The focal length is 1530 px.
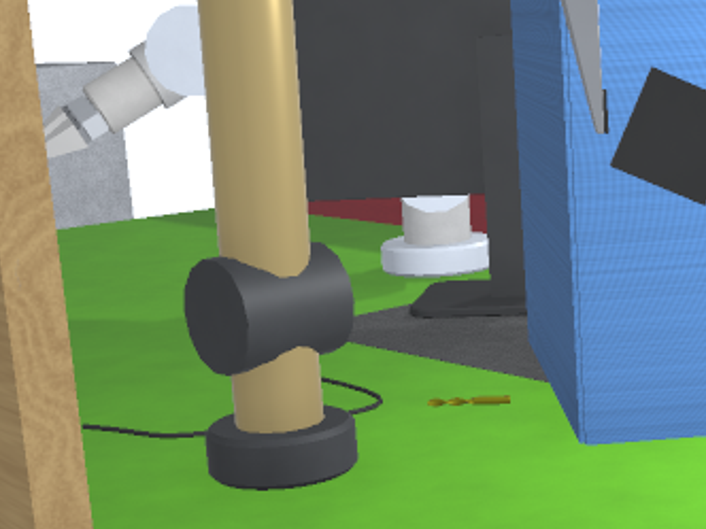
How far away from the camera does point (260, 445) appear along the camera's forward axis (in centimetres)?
102.7

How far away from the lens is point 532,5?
1204mm

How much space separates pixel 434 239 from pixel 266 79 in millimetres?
866

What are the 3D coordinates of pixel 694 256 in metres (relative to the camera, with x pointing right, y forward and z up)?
(0.237, 1.053, 0.007)

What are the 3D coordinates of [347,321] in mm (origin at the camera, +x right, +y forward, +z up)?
(-4, 1058, -39)

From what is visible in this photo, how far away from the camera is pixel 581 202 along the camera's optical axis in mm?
1048

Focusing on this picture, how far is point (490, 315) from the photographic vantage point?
1569 millimetres

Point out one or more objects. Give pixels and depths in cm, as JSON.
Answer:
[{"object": "tile", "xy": [677, 137], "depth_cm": 74.3}]

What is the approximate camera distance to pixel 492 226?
1.607 metres

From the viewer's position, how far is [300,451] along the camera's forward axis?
102.7 centimetres

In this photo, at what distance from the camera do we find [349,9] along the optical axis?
1628mm

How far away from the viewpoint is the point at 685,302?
3.473 ft
